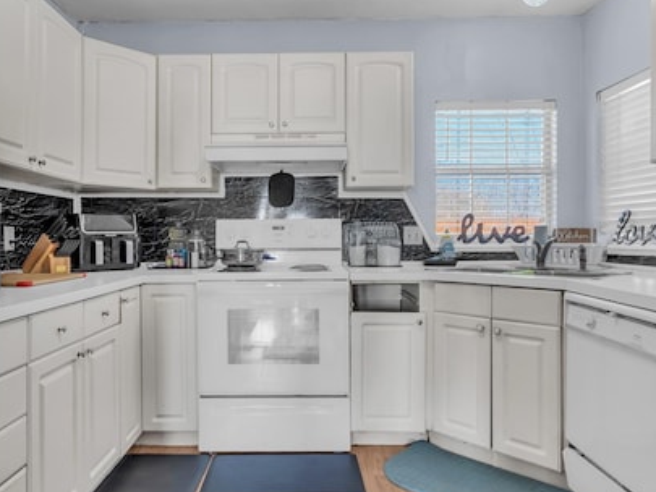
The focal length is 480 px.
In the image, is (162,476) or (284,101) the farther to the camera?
(284,101)

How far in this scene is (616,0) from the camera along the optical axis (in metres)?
2.83

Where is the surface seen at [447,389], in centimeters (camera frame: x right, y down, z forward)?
(59, 71, 248)

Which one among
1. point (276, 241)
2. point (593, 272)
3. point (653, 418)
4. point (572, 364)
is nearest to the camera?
point (653, 418)

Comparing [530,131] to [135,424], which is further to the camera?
[530,131]

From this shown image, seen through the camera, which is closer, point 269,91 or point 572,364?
point 572,364

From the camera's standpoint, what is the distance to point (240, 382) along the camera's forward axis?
8.07 feet

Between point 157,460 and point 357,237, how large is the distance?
1693 millimetres

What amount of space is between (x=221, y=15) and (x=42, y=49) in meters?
1.27

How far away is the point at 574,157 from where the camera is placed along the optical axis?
10.6 ft

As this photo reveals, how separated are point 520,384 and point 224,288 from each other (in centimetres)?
146

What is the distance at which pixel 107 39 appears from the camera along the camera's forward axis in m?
3.03

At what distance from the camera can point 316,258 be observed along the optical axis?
3.05 m

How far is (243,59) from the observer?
2.79 metres

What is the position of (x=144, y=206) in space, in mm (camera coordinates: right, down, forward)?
(-1203, -262, 3069)

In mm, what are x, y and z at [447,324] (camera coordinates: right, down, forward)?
(590, 389, 2475)

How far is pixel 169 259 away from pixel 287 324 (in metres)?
0.96

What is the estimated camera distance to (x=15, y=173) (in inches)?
82.5

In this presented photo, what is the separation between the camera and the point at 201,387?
8.04ft

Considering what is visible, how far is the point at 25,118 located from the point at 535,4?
98.9 inches

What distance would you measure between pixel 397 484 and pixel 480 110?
7.55 ft

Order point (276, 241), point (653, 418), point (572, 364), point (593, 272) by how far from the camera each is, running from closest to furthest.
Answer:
1. point (653, 418)
2. point (572, 364)
3. point (593, 272)
4. point (276, 241)

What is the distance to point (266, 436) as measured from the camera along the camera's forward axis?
8.08ft
